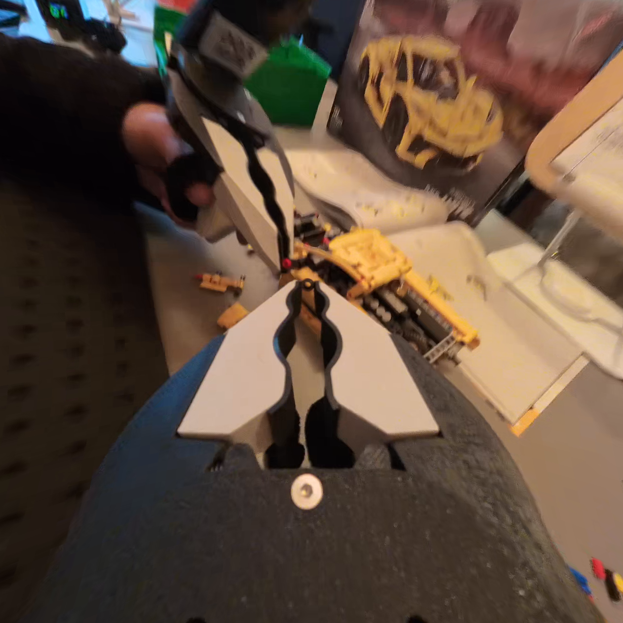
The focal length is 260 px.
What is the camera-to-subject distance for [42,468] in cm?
13.1

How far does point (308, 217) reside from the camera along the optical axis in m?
0.322

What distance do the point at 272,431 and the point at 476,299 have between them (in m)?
0.358

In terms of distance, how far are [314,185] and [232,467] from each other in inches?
17.18

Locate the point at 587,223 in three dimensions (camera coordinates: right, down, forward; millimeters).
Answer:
(2786, -893, 2639)

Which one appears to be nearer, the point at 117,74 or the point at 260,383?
the point at 260,383

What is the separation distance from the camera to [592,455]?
0.802ft

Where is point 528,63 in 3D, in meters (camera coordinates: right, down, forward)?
(0.276, -0.314, 0.331)

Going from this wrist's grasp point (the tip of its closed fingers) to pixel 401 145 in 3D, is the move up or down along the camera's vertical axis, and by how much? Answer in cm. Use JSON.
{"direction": "up", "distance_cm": 29.0}

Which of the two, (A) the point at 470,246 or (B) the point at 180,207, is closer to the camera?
(B) the point at 180,207

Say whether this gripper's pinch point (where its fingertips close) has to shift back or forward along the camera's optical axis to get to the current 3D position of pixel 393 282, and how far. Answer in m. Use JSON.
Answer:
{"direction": "forward", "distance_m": 0.111}

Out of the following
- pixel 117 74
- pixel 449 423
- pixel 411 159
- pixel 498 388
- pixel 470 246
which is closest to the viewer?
pixel 449 423

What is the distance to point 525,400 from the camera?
0.265m

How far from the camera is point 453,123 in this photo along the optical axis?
1.347 feet

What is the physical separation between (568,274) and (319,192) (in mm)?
436

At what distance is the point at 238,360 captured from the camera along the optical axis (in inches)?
3.33

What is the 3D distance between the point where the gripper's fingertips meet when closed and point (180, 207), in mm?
112

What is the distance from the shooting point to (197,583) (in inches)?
1.55

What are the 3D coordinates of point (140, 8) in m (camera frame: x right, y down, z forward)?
(-0.543, -0.960, 0.827)

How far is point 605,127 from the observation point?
0.940 feet

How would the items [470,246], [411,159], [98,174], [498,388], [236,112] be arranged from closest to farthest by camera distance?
[236,112] → [98,174] → [498,388] → [470,246] → [411,159]

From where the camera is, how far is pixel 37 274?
0.192 metres

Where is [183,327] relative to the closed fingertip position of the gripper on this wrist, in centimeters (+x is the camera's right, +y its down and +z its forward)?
(-10.9, 2.9, 7.2)

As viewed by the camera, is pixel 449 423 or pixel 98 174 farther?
pixel 98 174

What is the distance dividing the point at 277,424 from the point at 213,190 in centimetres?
16.1

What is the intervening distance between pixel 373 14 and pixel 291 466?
0.672 m

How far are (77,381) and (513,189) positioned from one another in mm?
1761
